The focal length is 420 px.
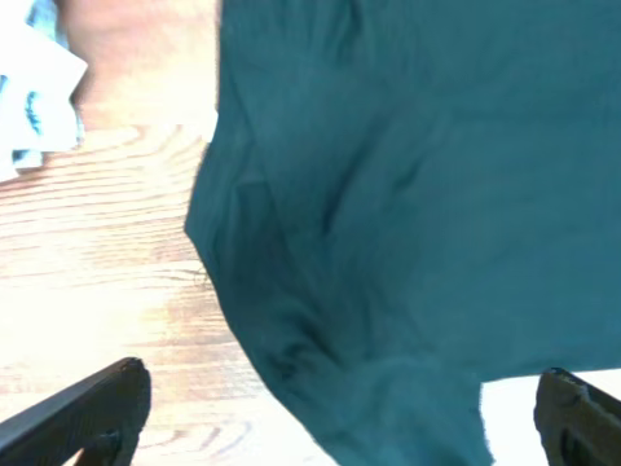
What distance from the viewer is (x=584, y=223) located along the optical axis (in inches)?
13.53

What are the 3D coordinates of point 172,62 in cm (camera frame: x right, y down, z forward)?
(-11.6, -14.5, 36.7)

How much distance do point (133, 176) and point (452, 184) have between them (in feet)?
0.912

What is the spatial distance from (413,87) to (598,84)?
0.506ft

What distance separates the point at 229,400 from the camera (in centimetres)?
39.9

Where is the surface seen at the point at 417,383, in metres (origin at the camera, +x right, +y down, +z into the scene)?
(0.098, 0.138, 0.377)

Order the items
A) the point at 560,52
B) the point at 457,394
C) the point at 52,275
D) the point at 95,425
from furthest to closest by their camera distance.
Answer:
the point at 52,275 → the point at 457,394 → the point at 560,52 → the point at 95,425

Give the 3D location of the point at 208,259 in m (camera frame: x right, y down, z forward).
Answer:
(-0.089, 0.024, 0.383)

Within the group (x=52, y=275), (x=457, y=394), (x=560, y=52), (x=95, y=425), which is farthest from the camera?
(x=52, y=275)

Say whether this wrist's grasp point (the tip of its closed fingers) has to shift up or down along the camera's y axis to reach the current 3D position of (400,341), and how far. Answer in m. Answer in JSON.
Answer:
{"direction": "down", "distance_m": 0.063}

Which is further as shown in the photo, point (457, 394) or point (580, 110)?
point (457, 394)

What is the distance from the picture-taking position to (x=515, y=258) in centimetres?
35.4

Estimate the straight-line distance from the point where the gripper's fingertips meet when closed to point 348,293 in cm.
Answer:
28.0

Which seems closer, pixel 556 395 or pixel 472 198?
pixel 556 395

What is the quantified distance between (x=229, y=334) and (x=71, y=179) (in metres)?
0.197

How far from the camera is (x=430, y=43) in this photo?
34.0cm

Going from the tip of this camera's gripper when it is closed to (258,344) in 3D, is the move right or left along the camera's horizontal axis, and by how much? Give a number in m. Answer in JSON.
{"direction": "left", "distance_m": 0.054}

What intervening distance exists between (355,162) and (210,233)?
0.142 metres

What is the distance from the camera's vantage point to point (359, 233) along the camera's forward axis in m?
0.366

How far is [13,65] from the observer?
31.8 centimetres

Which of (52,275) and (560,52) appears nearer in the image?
(560,52)

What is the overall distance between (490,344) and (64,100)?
0.418 metres

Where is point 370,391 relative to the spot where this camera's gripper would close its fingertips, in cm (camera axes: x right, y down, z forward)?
(4.9, 11.2, 28.8)

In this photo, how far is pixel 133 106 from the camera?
375 mm

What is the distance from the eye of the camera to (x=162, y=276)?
0.391 m

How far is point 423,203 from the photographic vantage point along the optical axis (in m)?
0.357

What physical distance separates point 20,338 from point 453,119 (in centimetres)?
44.3
